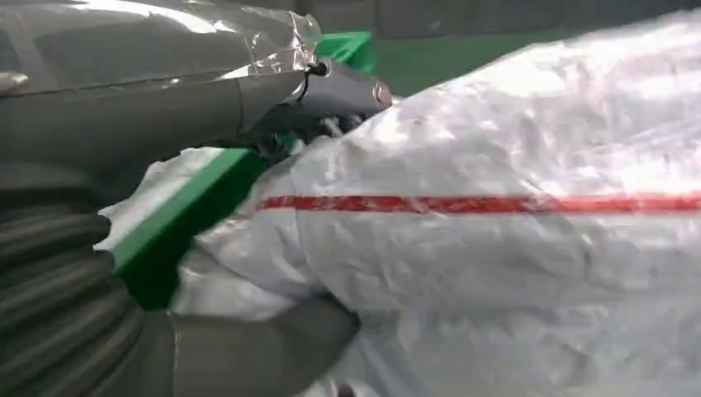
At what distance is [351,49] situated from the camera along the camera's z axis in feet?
0.893

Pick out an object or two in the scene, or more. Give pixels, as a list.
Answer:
- parcel (495,248)

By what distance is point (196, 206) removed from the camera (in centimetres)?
16.1
